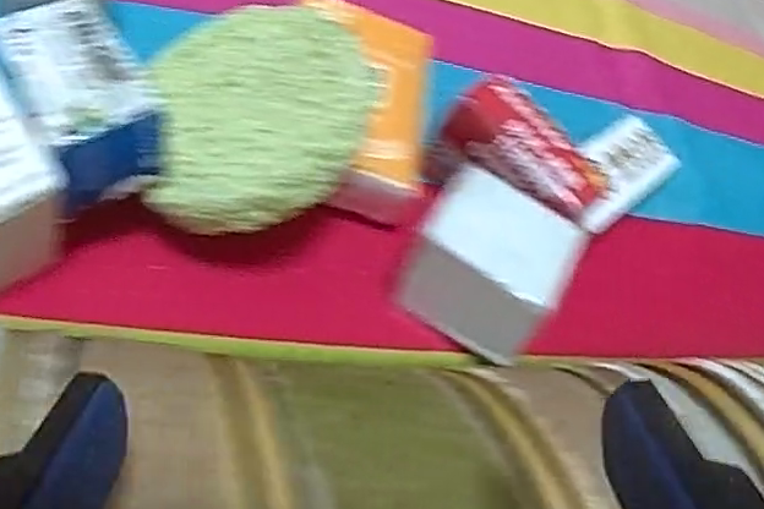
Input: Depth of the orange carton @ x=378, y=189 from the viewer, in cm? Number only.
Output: 23.2
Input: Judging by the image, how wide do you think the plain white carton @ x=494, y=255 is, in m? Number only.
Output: 0.045
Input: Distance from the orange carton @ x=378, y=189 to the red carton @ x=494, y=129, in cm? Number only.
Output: 4.2
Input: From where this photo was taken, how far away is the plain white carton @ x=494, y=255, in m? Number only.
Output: 0.212
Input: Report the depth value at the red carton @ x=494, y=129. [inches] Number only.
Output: 9.4
